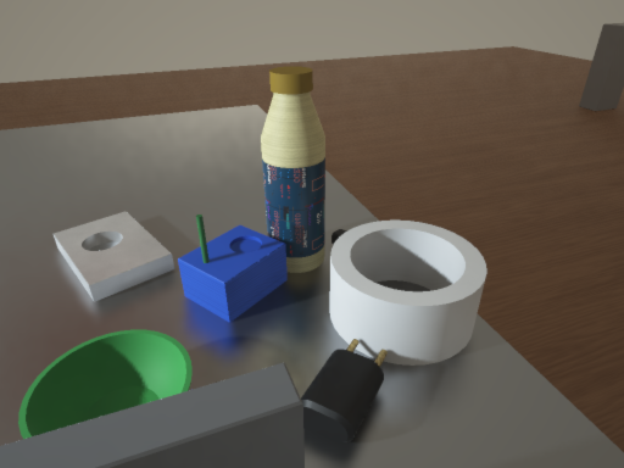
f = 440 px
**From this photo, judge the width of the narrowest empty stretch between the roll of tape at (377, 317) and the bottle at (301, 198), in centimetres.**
About 3.1cm.

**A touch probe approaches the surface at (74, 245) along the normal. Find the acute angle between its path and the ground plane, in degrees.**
About 89°.

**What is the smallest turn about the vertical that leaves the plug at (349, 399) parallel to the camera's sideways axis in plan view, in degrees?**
About 61°.

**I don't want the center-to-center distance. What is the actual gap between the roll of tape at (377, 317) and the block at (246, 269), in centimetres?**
About 4.2cm.

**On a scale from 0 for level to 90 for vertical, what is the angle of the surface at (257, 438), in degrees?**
About 90°.

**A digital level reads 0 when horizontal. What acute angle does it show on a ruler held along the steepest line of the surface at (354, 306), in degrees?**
About 90°.

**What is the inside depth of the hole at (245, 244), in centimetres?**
About 0.3cm.

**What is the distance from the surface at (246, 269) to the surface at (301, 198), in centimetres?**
About 6.8cm.

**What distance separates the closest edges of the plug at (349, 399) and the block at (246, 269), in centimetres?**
About 8.2cm.

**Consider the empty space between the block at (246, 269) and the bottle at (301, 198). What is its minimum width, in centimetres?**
About 0.7cm.

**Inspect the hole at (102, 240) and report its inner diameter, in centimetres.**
About 3.3cm.

